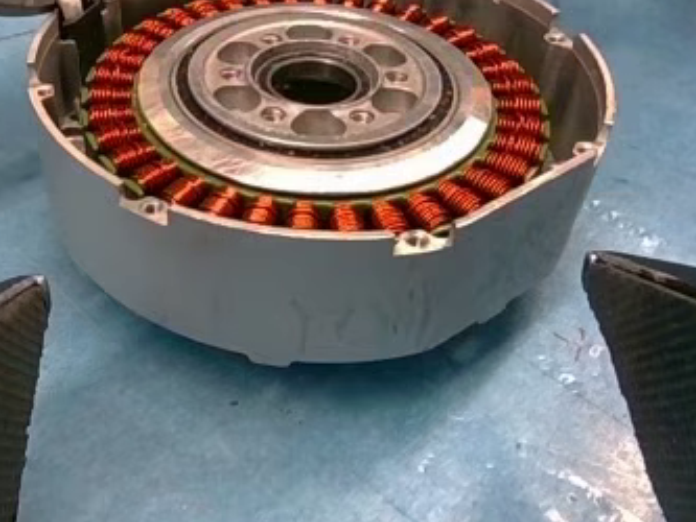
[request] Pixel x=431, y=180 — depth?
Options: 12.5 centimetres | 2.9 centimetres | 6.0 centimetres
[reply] 12.5 centimetres
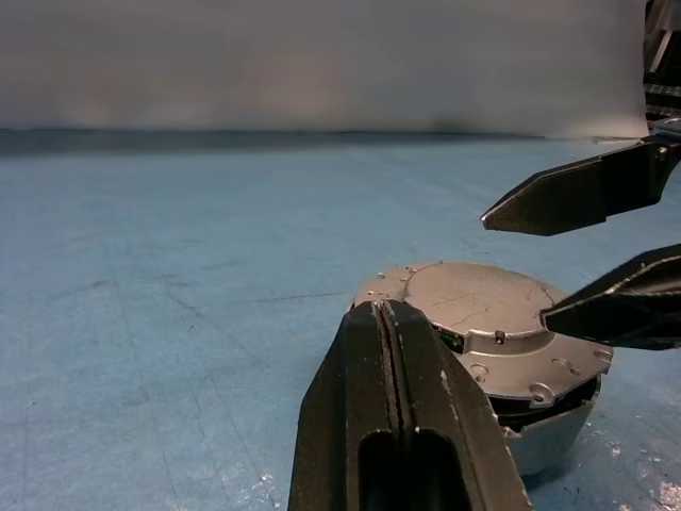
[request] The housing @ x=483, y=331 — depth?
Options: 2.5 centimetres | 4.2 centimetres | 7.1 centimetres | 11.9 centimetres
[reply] 11.9 centimetres
